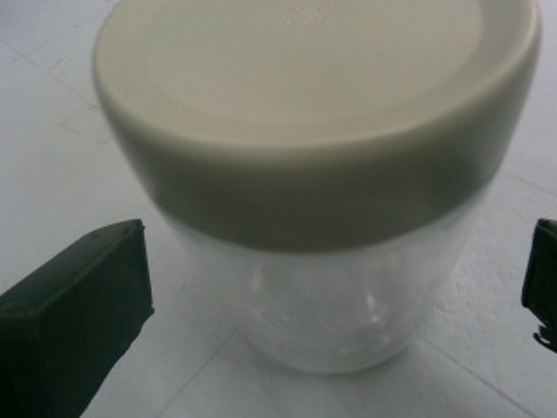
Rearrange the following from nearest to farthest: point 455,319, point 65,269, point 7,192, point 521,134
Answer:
point 65,269, point 455,319, point 521,134, point 7,192

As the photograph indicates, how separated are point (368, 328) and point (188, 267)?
0.083 metres

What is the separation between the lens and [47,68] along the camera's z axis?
299mm

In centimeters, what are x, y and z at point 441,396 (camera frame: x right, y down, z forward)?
(5.6, 6.4, 12.6)

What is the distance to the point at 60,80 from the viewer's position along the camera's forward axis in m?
0.286

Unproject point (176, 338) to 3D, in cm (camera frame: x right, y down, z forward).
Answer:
(-4.1, 5.2, 15.5)

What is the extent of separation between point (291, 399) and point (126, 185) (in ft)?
0.465

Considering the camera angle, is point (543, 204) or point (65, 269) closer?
point (65, 269)

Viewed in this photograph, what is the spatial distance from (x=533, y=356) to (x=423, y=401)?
4.3 centimetres

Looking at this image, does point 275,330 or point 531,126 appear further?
point 531,126

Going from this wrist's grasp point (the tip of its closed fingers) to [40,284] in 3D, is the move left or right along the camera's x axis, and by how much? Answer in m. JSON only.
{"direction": "left", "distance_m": 0.054}

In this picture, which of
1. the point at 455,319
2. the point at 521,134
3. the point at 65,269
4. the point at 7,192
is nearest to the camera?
the point at 65,269

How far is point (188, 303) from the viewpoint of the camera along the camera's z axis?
0.535 ft

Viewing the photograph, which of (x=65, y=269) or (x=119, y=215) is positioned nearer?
(x=65, y=269)

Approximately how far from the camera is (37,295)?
2.40 inches

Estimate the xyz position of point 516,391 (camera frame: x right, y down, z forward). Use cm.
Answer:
(8.1, 6.2, 12.3)

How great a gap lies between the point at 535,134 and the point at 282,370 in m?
0.170

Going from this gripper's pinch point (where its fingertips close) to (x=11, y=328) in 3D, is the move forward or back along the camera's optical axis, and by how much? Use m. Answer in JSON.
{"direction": "back", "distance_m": 0.056}

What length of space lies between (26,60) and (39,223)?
0.182 m

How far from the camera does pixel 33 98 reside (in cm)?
27.6

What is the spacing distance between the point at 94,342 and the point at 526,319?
0.143m

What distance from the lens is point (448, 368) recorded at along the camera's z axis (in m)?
0.131

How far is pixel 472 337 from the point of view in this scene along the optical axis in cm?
13.5

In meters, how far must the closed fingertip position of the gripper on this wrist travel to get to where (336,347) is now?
0.056

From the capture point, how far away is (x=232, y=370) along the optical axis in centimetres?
14.4

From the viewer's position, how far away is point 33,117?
263 mm

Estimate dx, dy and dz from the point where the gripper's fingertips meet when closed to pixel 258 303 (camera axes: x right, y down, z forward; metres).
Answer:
(-0.024, 0.033, 0.046)
